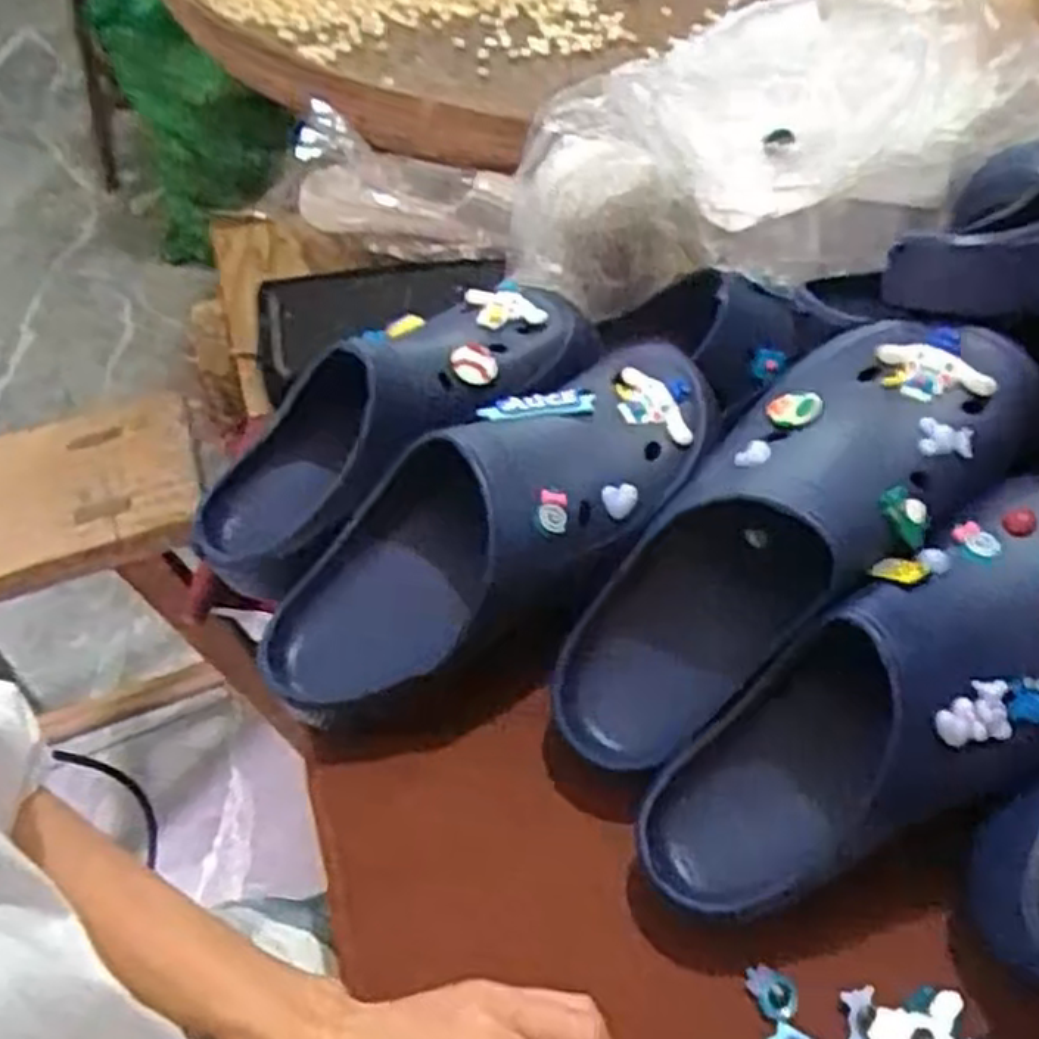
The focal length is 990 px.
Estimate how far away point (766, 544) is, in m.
0.463
